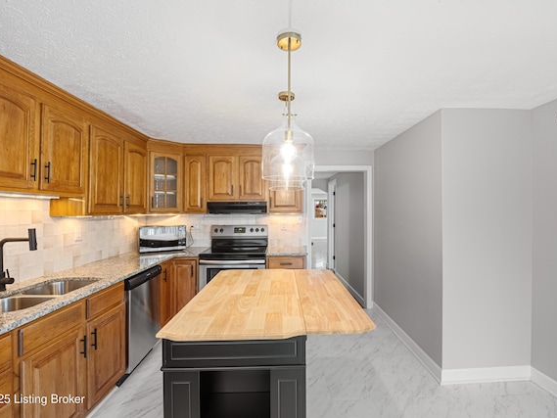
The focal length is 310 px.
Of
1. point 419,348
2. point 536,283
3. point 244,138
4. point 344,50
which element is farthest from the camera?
point 244,138

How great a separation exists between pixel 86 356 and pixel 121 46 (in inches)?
77.1

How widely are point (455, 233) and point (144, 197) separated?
329 cm

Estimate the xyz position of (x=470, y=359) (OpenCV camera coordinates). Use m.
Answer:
(1.62, 1.27, 2.57)

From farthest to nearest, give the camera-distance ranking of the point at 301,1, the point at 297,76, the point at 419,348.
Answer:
the point at 419,348
the point at 297,76
the point at 301,1

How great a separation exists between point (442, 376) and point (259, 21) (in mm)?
2922

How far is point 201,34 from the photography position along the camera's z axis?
5.09 ft

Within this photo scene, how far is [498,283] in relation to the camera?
256cm

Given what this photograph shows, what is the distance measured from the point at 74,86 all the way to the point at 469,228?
10.5 feet

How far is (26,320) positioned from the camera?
5.17ft

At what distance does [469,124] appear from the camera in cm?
257

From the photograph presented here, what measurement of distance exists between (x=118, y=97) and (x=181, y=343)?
1.91 metres

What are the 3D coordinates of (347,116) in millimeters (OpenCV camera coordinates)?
(635, -849, 2841)

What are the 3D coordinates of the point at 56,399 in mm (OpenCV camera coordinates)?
(-1285, 1106, 1835)

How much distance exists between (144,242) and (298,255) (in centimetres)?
182

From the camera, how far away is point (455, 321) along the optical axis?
2.56 metres

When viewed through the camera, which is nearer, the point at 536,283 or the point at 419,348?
the point at 536,283

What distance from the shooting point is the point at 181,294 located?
11.9 ft

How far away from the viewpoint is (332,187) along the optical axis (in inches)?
260

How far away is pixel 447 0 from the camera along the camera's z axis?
4.16ft

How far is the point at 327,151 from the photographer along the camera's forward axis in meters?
4.36

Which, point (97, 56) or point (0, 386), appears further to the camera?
point (97, 56)

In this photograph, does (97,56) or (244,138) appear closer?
(97,56)
